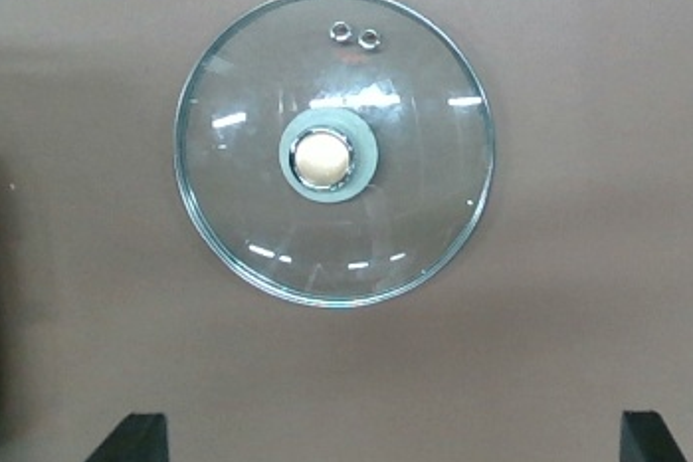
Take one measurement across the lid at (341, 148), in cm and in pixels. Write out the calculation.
Actual size ≈ 23.8 cm
Endpoints: (177, 148), (494, 148)
Size in pixels = 494 - 177 = 317 px
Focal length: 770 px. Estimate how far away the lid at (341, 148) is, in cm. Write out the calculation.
Depth = focal length · actual size / size in pixels = 770 · 23.8 / 317 = 57.8 cm
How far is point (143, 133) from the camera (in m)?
0.58
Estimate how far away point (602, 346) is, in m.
0.59
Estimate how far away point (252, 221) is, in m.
0.58
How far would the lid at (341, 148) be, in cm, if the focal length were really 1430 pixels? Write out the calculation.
Depth = focal length · actual size / size in pixels = 1430 · 23.8 / 317 = 107.4 cm
